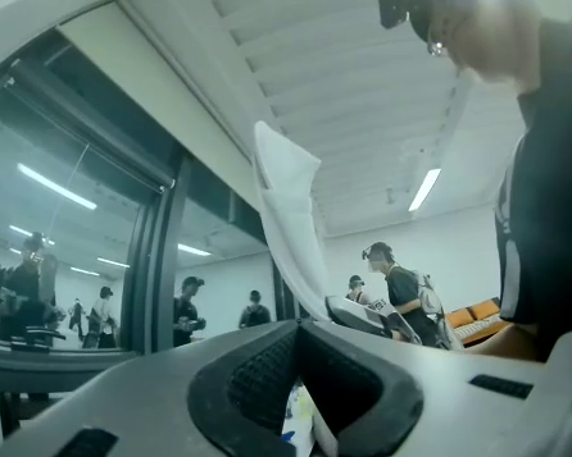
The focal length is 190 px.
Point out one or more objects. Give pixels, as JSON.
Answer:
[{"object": "white slipper", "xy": [287, 205]}]

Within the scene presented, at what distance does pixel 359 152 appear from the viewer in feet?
7.514

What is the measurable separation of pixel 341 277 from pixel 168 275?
12.605 ft

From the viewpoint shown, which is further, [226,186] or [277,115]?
[277,115]

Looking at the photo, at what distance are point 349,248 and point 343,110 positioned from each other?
317.1 centimetres

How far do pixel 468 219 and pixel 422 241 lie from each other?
133.7 centimetres

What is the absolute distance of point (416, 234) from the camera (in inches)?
151.36

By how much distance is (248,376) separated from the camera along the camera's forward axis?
65 mm

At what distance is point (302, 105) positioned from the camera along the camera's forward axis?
1.687 metres

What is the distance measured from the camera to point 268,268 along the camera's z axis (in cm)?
229.1

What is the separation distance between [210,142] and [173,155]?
13.34 inches

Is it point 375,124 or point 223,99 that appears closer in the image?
point 223,99

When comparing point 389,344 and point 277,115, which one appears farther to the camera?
point 277,115

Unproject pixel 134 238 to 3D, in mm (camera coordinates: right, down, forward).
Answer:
(-691, 45, 756)

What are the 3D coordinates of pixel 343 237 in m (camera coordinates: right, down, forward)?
(1.351, 0.212, 4.456)

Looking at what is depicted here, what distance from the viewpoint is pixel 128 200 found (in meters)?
0.772

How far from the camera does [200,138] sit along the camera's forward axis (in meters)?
1.106

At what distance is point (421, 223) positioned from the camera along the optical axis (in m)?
3.892
